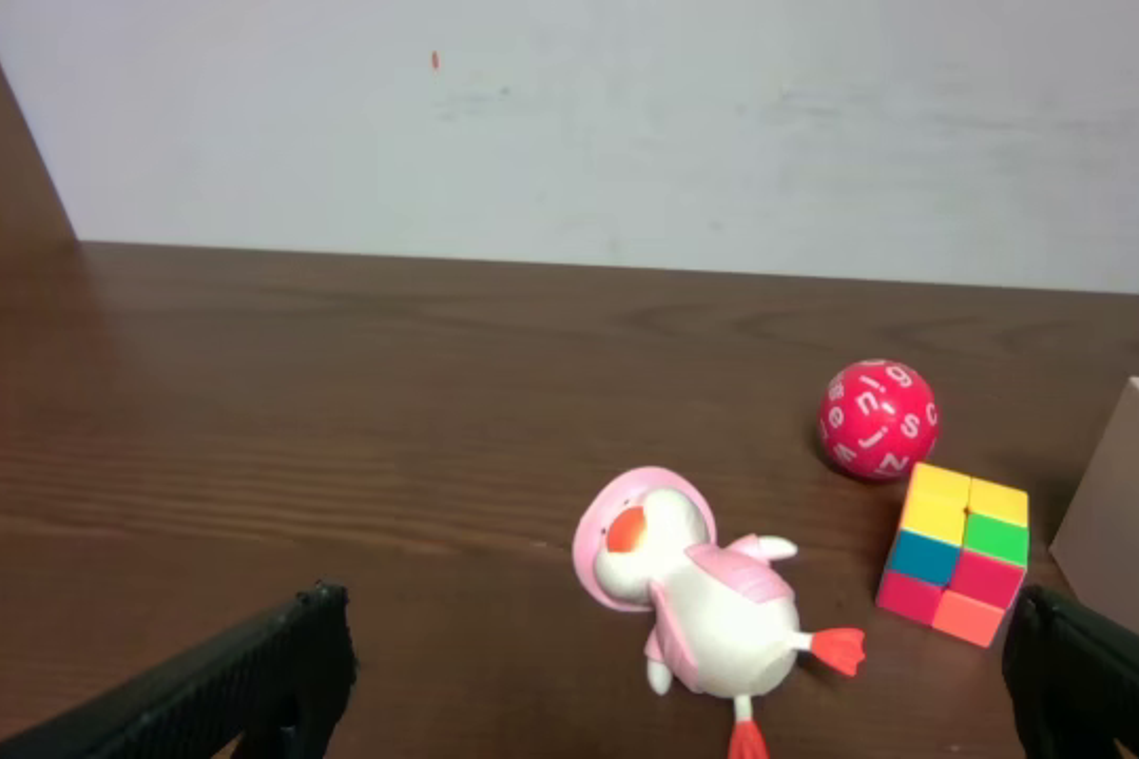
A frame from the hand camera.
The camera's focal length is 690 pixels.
What does the red toy at (878, 412) measure across (cm)? Round it. Write numbers in words.
Six centimetres.

I need to know which is nearer the camera, the red toy at (878, 412) or the colour cube at (952, 578).
The colour cube.

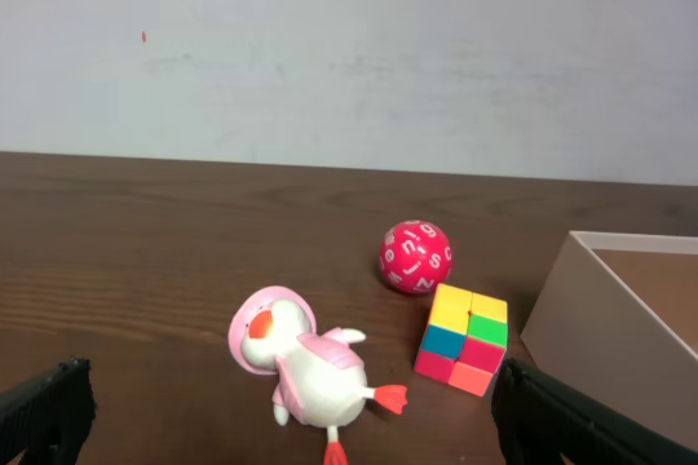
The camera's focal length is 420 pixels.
I need to know which is nearer the camera, the colour cube at (460, 354) or the red toy at (415, 253).
The colour cube.

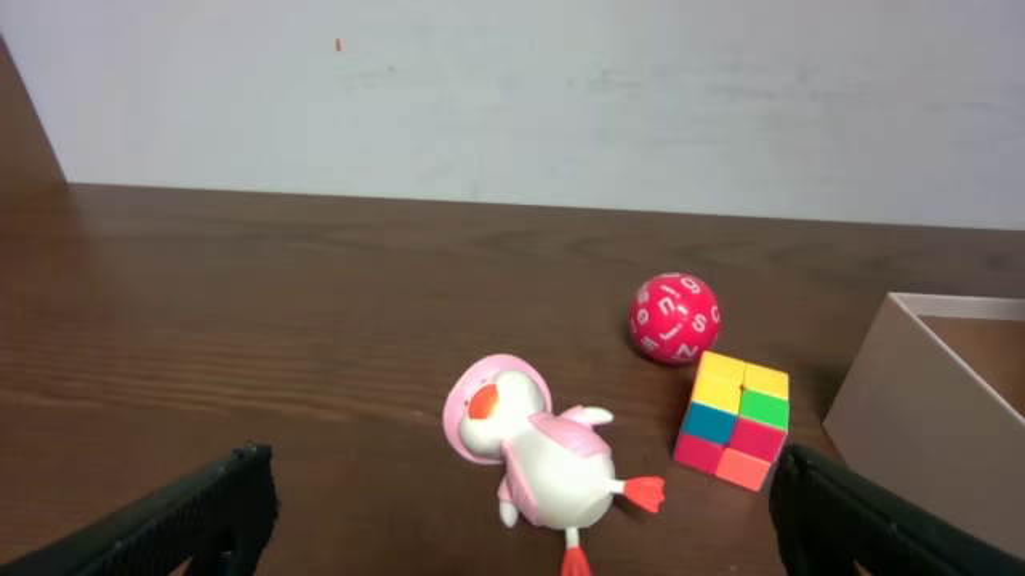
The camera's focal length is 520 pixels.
I need to know which is nearer the camera, the colour cube at (731, 439) or the red toy at (675, 314).
The colour cube.

